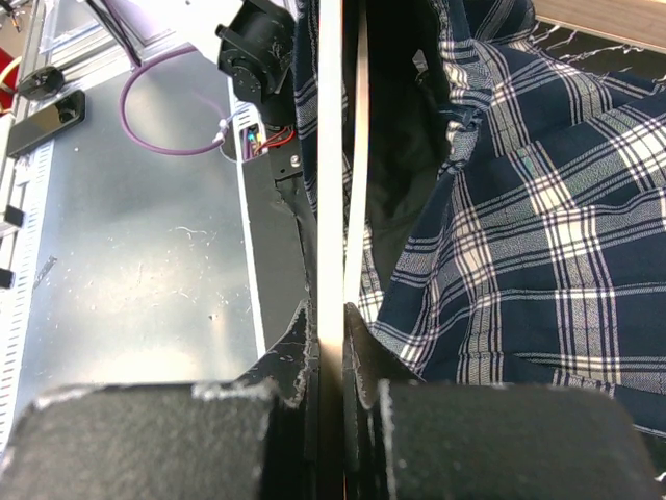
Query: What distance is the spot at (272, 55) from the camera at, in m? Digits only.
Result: 0.415
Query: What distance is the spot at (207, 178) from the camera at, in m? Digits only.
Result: 0.541
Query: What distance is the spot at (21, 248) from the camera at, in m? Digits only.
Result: 0.601
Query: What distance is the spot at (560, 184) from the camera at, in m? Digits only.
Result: 0.341
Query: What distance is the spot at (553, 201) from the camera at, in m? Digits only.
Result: 0.340
